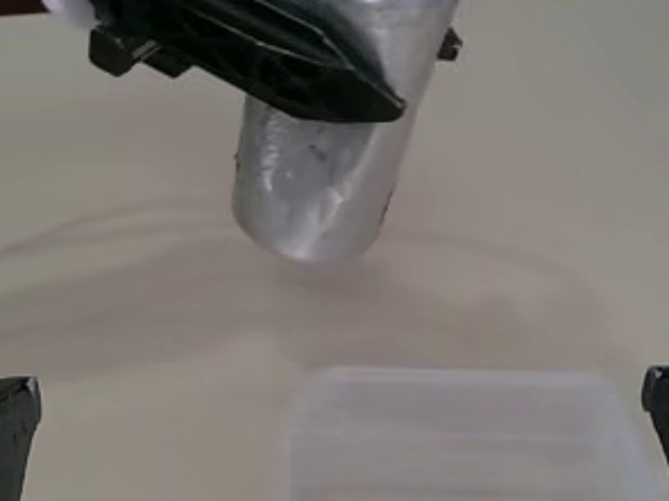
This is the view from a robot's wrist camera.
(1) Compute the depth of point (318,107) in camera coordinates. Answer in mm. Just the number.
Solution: 266
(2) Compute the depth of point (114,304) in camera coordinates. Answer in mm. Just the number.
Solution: 379
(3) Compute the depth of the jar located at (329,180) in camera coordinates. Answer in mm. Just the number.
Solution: 307
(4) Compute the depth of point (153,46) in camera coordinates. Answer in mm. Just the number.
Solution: 277
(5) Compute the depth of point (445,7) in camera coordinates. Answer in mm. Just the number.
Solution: 273
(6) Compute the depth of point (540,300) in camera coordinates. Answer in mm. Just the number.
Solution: 406
